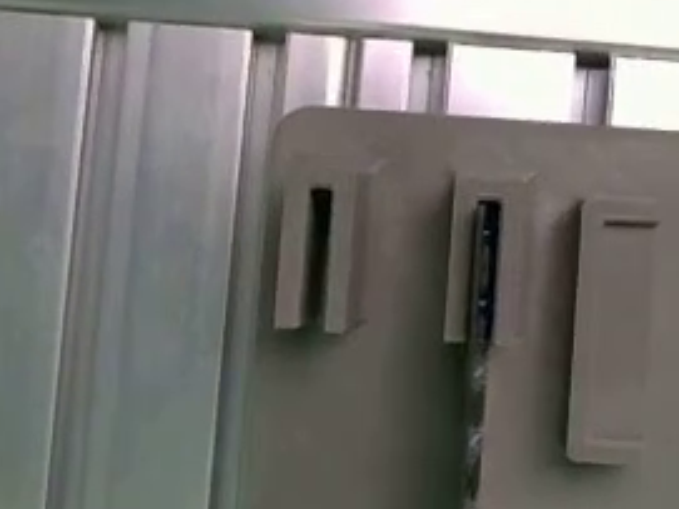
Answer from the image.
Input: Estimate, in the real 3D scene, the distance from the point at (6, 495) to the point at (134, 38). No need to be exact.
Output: 114 mm
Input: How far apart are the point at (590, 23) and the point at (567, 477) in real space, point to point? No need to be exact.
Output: 107 mm
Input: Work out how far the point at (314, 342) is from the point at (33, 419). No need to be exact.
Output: 71 mm
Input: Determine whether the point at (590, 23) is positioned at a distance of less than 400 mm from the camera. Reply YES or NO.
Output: YES
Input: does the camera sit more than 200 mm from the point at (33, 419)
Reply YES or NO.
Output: YES
